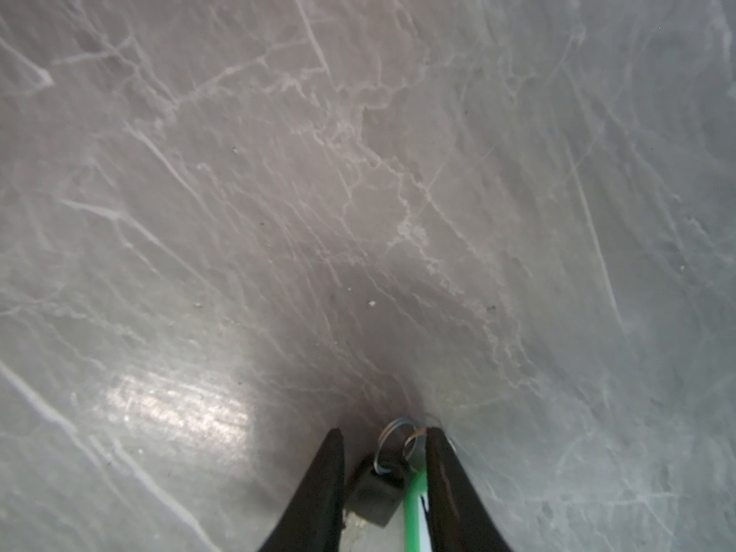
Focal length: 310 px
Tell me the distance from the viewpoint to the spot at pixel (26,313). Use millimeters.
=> 87 millimetres
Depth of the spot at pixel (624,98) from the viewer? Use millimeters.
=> 98 millimetres
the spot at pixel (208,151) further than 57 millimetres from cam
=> Yes
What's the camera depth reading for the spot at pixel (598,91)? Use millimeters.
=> 97 millimetres
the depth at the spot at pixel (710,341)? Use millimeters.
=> 112 millimetres
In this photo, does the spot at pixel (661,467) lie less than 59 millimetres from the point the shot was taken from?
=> No
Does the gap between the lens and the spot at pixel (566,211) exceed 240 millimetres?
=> No
